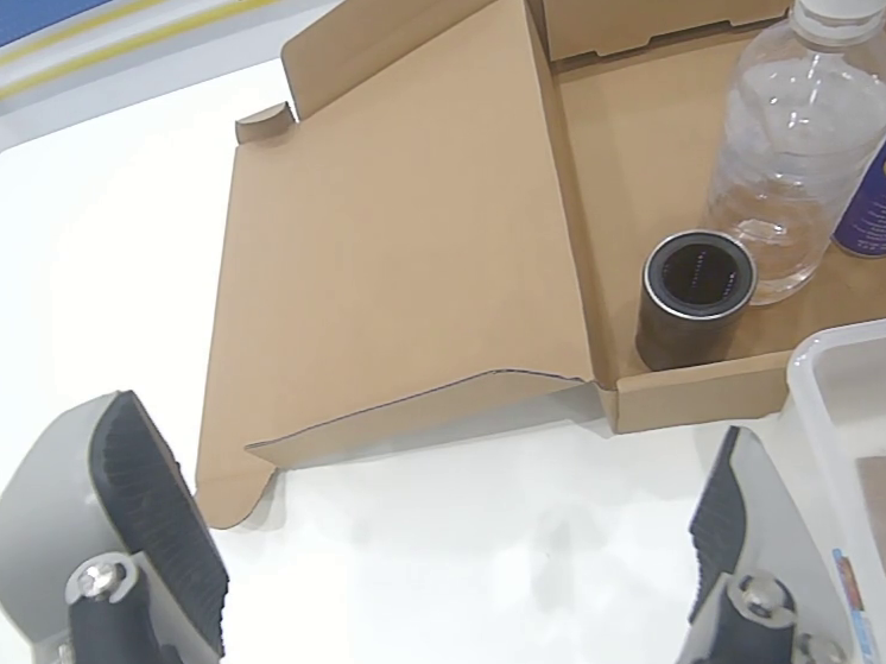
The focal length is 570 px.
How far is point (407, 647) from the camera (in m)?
0.310
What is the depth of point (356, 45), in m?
0.430
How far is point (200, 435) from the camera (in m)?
0.392
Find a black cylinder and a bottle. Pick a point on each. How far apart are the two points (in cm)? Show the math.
Black cylinder: at (700, 277), depth ≈ 28.4 cm
Bottle: at (815, 89), depth ≈ 20.5 cm
Difference in the image plane ≈ 5.5 cm
Depth difference = 28.4 - 20.5 = 7.9 cm
Total distance = √(difference in the image plane² + depth difference²) = √(5.5² + 7.9²) = 9.6 cm
